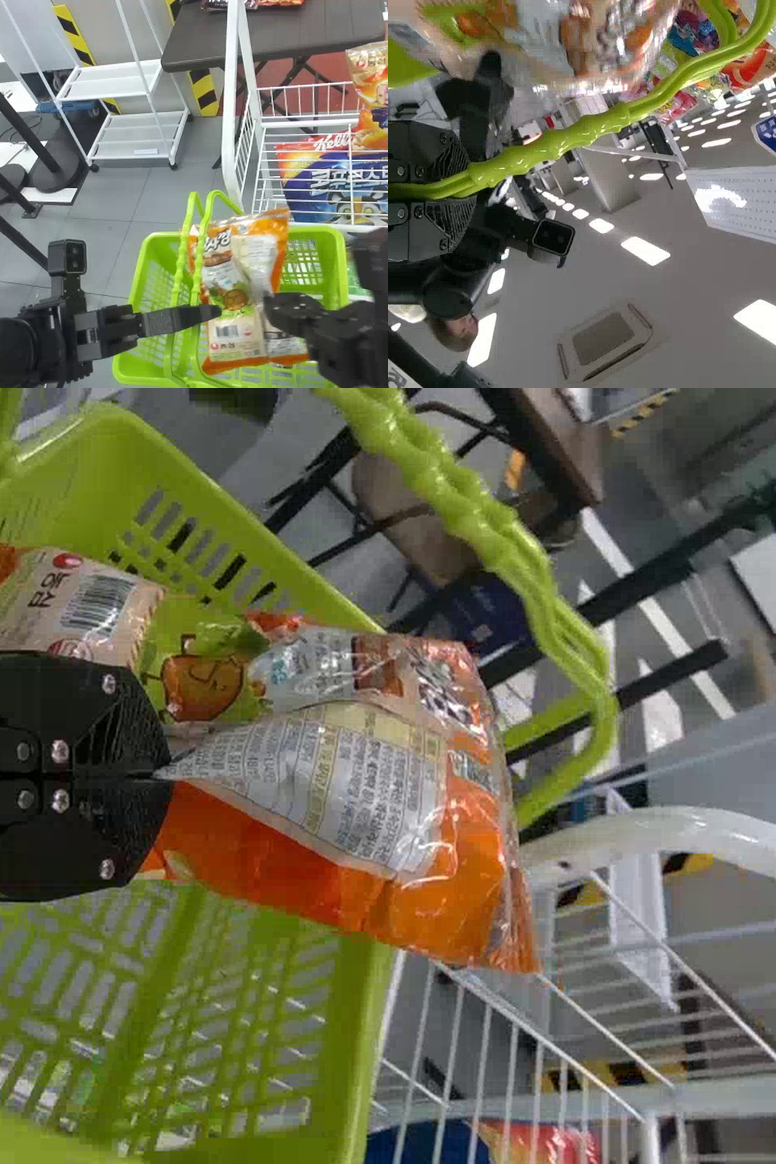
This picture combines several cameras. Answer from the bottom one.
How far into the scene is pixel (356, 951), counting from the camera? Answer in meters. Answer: 0.287 meters.
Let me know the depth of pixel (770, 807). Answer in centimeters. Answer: 180.5 centimeters.
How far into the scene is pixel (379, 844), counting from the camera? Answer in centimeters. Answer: 16.9 centimeters.
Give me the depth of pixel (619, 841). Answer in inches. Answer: 10.4 inches.
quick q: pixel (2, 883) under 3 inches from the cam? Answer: No.
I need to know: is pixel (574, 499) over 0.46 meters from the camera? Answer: Yes.
